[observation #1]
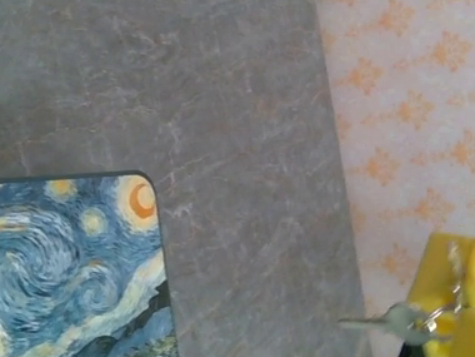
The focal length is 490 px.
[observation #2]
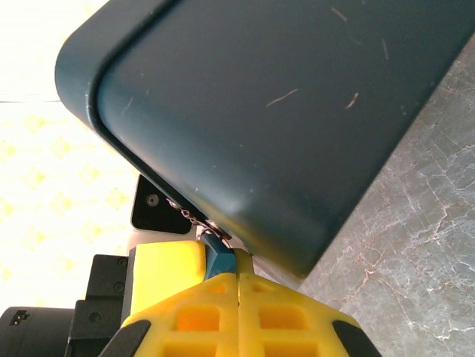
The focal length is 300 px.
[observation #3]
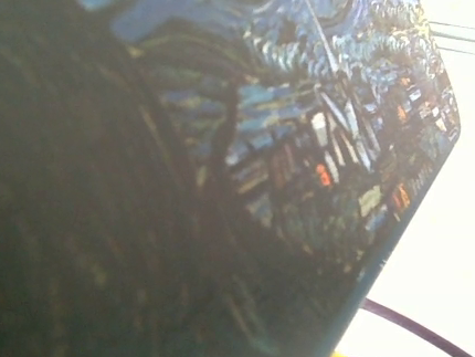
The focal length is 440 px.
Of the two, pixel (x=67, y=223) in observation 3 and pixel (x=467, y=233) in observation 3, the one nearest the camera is pixel (x=67, y=223) in observation 3.
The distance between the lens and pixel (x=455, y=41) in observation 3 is 679 millimetres.
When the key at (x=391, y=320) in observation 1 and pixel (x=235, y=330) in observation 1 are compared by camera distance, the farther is pixel (x=235, y=330) in observation 1.
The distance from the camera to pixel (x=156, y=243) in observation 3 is 54 millimetres.
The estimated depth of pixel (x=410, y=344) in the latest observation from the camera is 634 millimetres.
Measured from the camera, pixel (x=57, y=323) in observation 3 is 45 millimetres away.
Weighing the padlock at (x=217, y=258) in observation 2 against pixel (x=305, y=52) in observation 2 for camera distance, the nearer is pixel (x=305, y=52) in observation 2.
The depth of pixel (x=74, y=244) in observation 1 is 239 millimetres.
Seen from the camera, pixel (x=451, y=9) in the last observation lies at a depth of 641 millimetres.
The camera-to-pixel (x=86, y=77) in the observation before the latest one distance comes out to 69 millimetres.
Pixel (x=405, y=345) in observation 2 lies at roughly 233 millimetres from the camera.
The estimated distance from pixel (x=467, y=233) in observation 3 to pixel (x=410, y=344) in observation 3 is 178 millimetres.
